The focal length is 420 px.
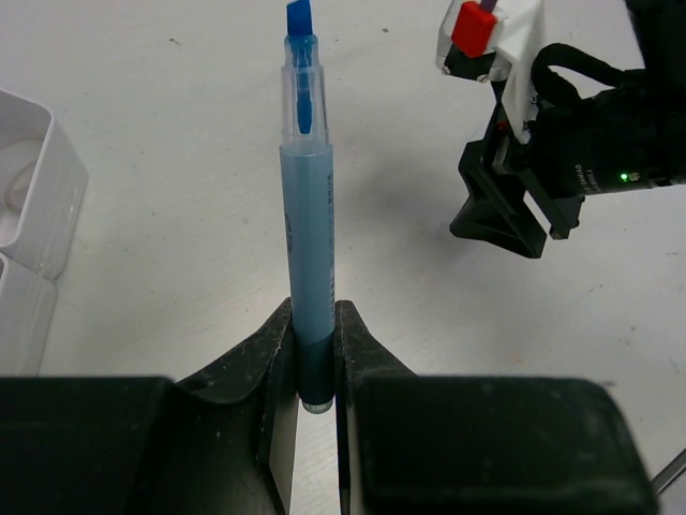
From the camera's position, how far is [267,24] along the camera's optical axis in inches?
15.55

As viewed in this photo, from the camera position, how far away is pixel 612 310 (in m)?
0.39

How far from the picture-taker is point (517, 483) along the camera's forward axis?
30 millimetres

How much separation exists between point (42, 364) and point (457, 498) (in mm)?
328

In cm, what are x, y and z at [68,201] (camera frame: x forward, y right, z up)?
(28.9, -18.5, 4.2)

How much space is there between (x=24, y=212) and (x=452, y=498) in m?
0.28

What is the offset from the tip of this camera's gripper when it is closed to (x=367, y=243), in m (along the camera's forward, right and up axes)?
(0.207, 0.032, 0.032)

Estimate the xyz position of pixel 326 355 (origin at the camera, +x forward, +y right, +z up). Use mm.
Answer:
(112, -2, -25)

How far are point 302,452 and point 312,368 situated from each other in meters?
0.22

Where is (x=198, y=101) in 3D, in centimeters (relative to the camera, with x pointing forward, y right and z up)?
(35.7, -11.6, 13.7)

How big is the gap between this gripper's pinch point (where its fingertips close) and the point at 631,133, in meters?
0.19

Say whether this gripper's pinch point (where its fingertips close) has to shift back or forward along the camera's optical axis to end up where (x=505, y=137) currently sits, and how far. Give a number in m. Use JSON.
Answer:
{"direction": "forward", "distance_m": 0.091}

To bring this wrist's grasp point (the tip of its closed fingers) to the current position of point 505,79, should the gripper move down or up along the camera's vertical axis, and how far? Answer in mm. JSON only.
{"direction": "up", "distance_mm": 117}

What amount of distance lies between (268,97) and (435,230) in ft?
0.62

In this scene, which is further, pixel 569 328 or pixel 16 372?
pixel 569 328

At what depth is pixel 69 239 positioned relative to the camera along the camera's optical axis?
0.30m

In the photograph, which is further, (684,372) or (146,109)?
(684,372)

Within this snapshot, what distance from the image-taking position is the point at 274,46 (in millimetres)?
390

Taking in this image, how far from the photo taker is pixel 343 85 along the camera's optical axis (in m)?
0.40

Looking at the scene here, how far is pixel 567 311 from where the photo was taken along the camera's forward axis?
0.38 m

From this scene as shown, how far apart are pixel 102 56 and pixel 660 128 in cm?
39.8

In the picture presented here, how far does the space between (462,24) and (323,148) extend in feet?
0.54

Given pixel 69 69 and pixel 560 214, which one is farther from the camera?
pixel 69 69

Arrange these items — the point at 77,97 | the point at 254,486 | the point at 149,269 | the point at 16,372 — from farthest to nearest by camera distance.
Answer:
the point at 77,97 > the point at 149,269 > the point at 16,372 > the point at 254,486

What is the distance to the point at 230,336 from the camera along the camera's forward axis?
31.1 cm

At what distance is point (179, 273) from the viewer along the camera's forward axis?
0.32 meters

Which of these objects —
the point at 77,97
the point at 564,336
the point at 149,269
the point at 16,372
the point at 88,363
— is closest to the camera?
the point at 16,372
